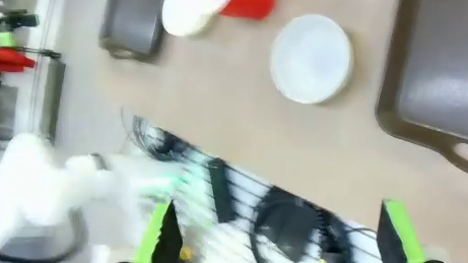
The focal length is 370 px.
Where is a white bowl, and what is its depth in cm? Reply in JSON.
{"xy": [313, 48], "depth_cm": 51.5}
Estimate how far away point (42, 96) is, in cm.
349.5
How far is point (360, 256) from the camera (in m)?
0.598
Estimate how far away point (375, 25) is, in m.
0.459
